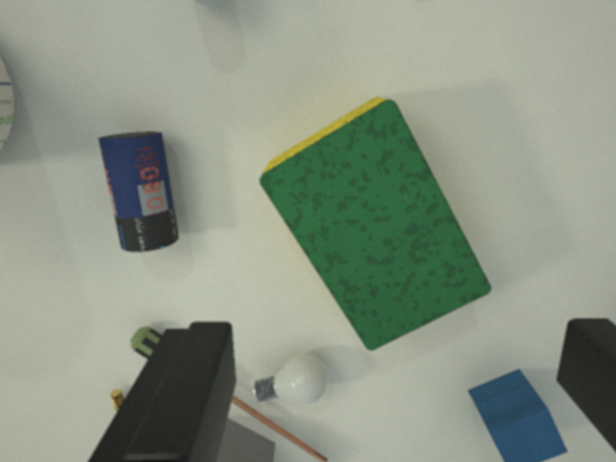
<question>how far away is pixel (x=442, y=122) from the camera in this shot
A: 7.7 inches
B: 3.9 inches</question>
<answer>A</answer>
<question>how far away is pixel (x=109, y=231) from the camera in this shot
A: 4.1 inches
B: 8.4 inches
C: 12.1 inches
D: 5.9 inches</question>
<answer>B</answer>
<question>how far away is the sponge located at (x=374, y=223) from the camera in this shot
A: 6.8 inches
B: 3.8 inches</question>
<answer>A</answer>
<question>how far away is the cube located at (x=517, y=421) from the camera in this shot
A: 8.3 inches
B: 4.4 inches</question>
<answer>A</answer>
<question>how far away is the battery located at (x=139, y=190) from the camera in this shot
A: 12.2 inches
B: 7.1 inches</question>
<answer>B</answer>
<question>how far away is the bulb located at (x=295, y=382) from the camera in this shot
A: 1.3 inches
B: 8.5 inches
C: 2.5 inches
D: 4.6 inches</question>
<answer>B</answer>
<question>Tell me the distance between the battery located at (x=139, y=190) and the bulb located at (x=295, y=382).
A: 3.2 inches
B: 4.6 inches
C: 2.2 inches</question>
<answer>B</answer>
